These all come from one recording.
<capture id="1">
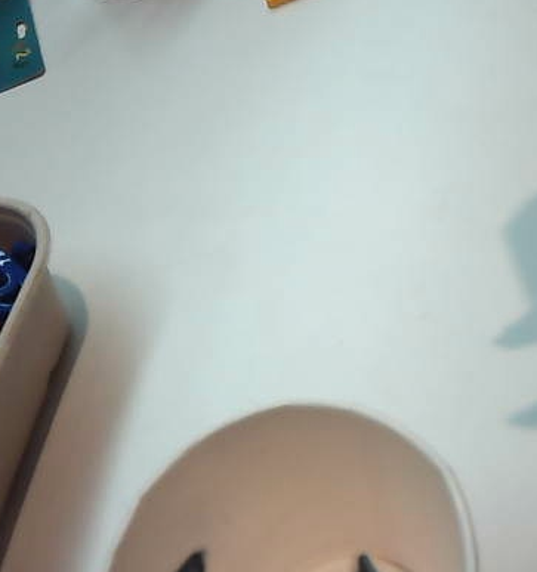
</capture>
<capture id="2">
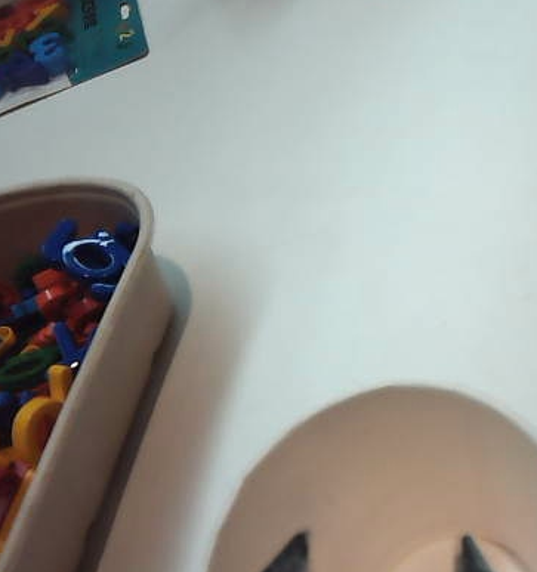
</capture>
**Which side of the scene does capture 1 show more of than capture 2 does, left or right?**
right

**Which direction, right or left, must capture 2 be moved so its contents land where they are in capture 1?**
left

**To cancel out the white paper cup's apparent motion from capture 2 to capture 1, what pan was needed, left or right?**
left

